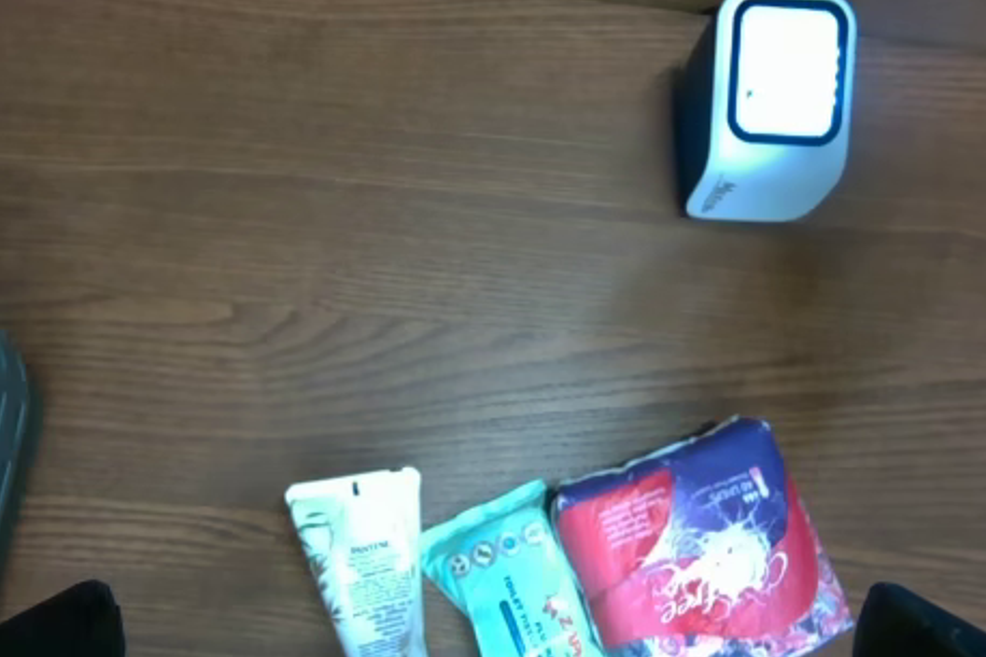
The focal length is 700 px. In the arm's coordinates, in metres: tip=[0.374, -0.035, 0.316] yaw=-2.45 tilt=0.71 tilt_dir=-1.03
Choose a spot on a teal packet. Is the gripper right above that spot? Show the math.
Teal packet: at (496, 563)
Where the gripper would land: (407, 564)
Offset right in the picture: about 0.050 m
Offset up in the picture: about 0.000 m
Picture right, in the arm's axes = (cos(yaw), sin(yaw)) = (cos(-2.45), sin(-2.45)) = (-0.770, -0.638)
Picture up, in the arm's axes = (-sin(yaw), cos(yaw)) = (0.638, -0.770)
Move = offset right * picture right + offset up * picture up = 0.050 * (-0.770, -0.638) + 0.000 * (0.638, -0.770) = (-0.039, -0.032) m
Target = tip + move = (0.374, -0.035) + (-0.039, -0.032) = (0.335, -0.067) m
Distance to move = sqrt((-0.039)^2 + (-0.032)^2) = 0.050 m
Lined up (within 0.02 m)? 0.050 >= 0.02, so no
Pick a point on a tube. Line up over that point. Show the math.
Tube: at (356, 511)
Where the gripper would land: (407, 564)
Offset right in the picture: about -0.029 m
Offset up in the picture: about 0.028 m
Picture right, in the arm's axes = (cos(yaw), sin(yaw)) = (cos(-2.45), sin(-2.45)) = (-0.770, -0.638)
Picture up, in the arm's axes = (-sin(yaw), cos(yaw)) = (0.638, -0.770)
Move = offset right * picture right + offset up * picture up = -0.029 * (-0.770, -0.638) + 0.028 * (0.638, -0.770) = (0.040, -0.003) m
Target = tip + move = (0.374, -0.035) + (0.040, -0.003) = (0.414, -0.038) m
Distance to move = sqrt(0.040^2 + (-0.003)^2) = 0.040 m
Lined up before the move (within 0.02 m)? 0.040 >= 0.02, so no
